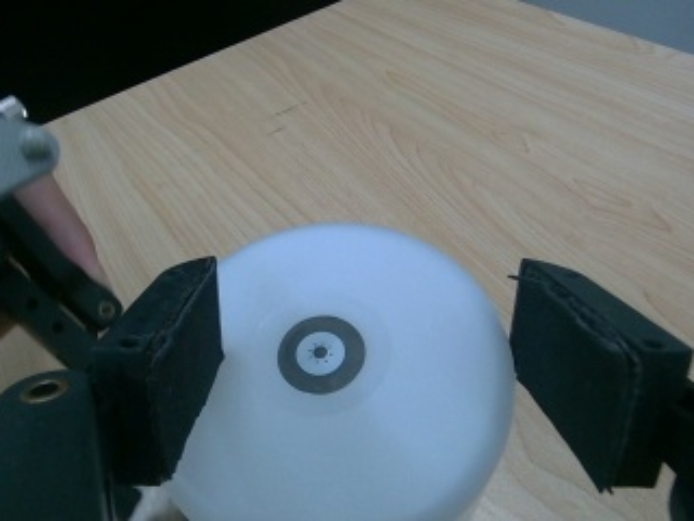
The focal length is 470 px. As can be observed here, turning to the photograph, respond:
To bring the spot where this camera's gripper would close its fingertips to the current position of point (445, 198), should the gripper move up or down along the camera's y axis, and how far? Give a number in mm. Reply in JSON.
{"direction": "up", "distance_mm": 46}

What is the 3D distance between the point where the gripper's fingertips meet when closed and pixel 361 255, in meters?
0.01

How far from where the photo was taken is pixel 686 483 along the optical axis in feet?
0.21

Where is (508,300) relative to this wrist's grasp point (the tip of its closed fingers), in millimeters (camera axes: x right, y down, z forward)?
(80, 15, 138)

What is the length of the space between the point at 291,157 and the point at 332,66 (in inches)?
5.33

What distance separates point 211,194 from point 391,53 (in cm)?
22.8

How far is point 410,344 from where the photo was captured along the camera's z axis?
9.0 centimetres

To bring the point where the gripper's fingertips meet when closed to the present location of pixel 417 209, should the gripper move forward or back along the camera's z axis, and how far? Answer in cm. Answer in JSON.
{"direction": "forward", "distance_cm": 18.9}

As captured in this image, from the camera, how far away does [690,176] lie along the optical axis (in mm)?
298

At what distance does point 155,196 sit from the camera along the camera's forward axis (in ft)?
1.10

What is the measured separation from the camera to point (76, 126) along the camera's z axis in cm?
40.6

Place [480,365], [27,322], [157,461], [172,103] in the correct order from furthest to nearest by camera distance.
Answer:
[172,103] → [27,322] → [480,365] → [157,461]

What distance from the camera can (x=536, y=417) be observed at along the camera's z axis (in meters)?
0.21

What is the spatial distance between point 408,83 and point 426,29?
10.1cm

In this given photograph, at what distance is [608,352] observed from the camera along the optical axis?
0.07m

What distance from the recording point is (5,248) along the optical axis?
0.425 ft

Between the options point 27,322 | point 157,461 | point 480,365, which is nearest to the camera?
point 157,461

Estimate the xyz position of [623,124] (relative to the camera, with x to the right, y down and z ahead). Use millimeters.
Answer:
(194, -95, 338)

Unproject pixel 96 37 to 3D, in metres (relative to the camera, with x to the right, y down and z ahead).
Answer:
(-0.307, -0.272, 0.559)

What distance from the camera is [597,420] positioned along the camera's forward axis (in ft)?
0.24

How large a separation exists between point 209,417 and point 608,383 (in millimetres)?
67

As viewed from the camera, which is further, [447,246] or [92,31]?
[92,31]

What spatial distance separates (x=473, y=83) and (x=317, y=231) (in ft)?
1.07

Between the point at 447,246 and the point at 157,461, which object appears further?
the point at 447,246

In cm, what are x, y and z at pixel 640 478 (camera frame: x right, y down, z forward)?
(4.4, 3.3, 7.2)

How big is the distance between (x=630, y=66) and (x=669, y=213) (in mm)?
172

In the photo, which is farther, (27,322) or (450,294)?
(27,322)
